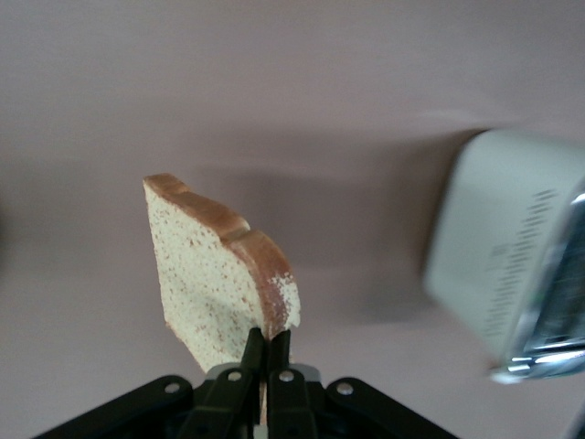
(1) For this image, is the camera closer to the toaster located at x=512, y=248 or not, when compared with the bread located at x=215, y=275?
a: No
b: Yes
Solution: a: No
(2) In terms of distance to the camera, which is greater: the point at x=511, y=317 or the point at x=427, y=362?
a: the point at x=427, y=362
b: the point at x=511, y=317
Solution: a: the point at x=427, y=362
(3) Which has the larger depth value, the point at x=423, y=380 or the point at x=138, y=294?
a: the point at x=138, y=294
b: the point at x=423, y=380
Solution: b: the point at x=423, y=380
(4) how far away is the toaster located at x=512, y=248 from the bread located at x=215, y=275
a: 13 inches
b: 6 inches
c: 9 inches
Solution: a: 13 inches
